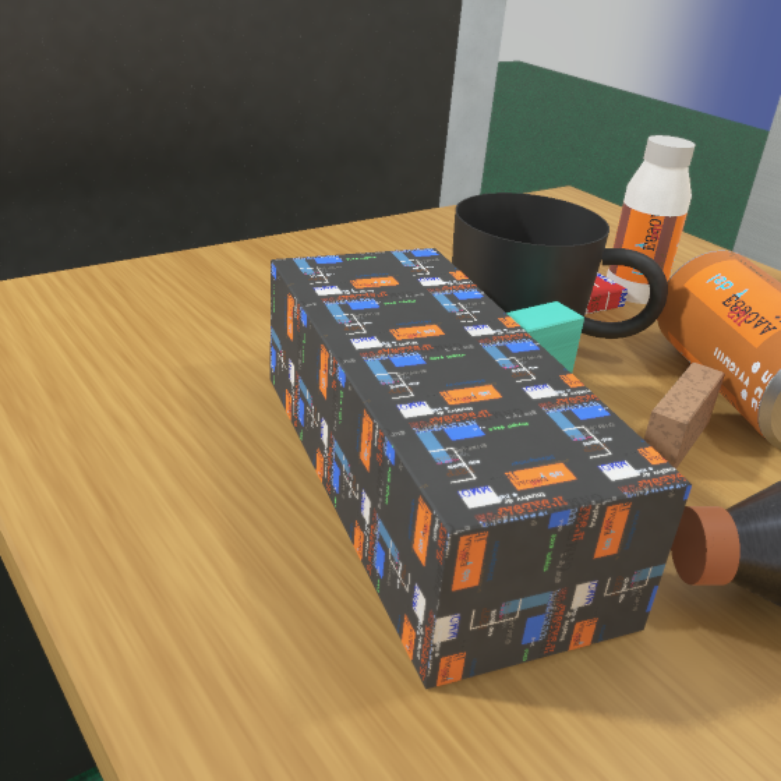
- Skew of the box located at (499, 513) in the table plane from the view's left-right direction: 69 degrees
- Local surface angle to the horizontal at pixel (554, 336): 90 degrees
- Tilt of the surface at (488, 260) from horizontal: 87 degrees
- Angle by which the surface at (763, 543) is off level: 51 degrees
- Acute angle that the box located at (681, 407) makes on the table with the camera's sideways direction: 55 degrees
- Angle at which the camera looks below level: 31 degrees
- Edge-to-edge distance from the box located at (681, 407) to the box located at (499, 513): 6.4 centimetres
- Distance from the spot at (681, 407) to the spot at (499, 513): 18.0 centimetres
